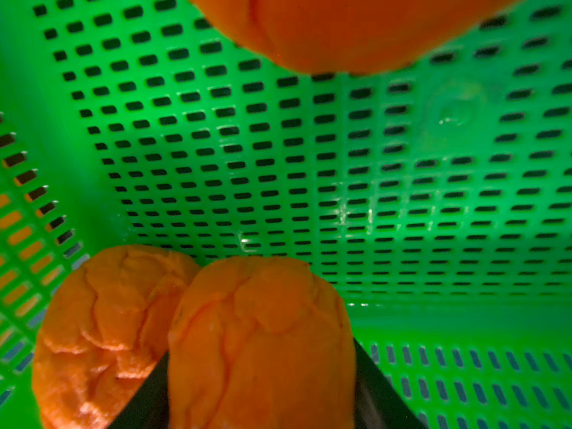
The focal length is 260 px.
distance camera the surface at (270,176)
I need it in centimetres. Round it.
About 11 centimetres from the camera.
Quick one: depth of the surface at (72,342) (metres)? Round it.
The depth is 0.09 metres.
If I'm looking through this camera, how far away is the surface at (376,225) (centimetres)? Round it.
Roughly 12 centimetres.
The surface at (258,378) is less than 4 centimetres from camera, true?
no
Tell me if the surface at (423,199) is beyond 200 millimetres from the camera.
no
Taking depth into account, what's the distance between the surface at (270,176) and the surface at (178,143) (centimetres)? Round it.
Approximately 4 centimetres.
